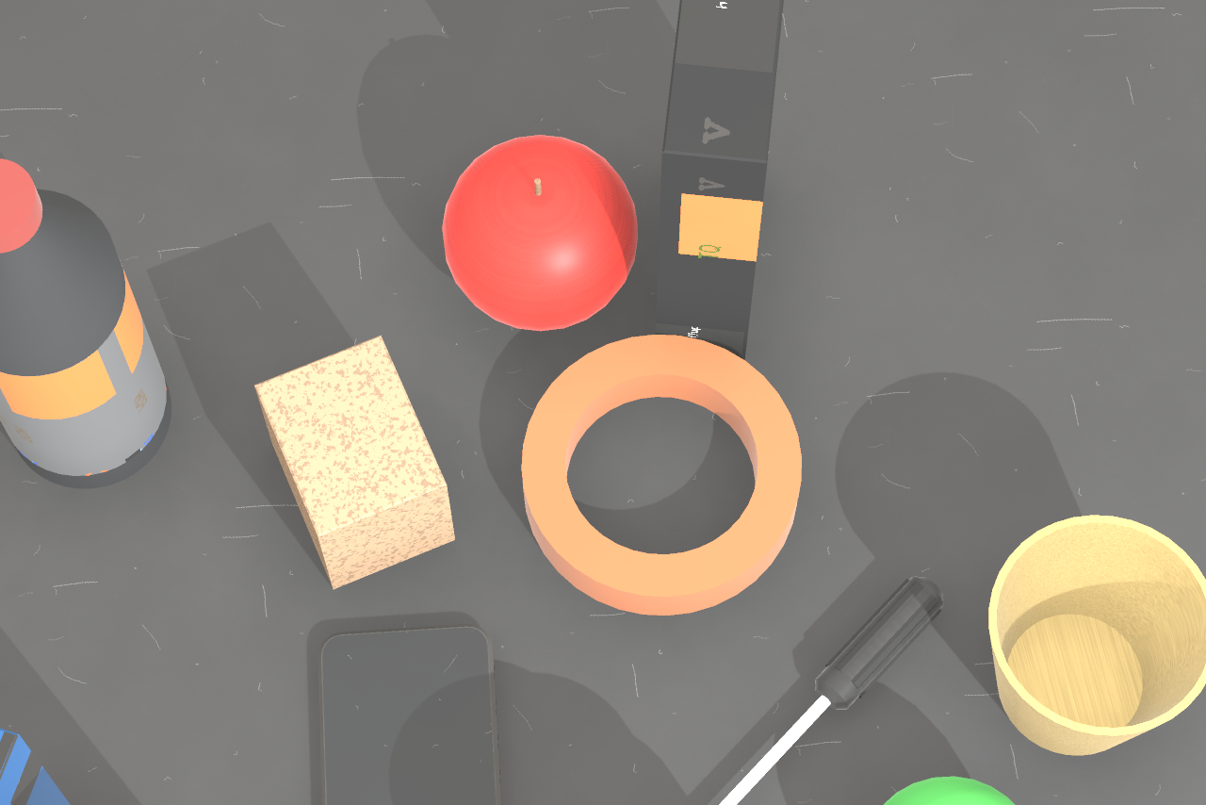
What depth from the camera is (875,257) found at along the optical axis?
1.17 m

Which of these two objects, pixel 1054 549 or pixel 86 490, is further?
pixel 86 490

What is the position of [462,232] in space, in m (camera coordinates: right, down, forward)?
(-0.055, -0.067, 1.111)

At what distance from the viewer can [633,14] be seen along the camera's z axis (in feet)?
3.98

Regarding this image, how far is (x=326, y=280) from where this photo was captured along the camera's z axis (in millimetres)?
1168

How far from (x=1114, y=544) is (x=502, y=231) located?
26.4 cm

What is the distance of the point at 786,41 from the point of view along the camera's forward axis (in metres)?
1.21

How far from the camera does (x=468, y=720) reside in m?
1.09

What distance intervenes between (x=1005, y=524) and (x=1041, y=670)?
6.3cm

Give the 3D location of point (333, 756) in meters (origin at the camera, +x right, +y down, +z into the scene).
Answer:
(-0.104, 0.136, 1.083)

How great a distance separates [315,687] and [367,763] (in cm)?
4.0

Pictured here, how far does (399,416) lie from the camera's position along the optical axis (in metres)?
1.08

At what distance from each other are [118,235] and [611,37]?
22.6 cm

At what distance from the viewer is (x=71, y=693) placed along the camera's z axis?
3.615 ft

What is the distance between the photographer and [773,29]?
1004 millimetres

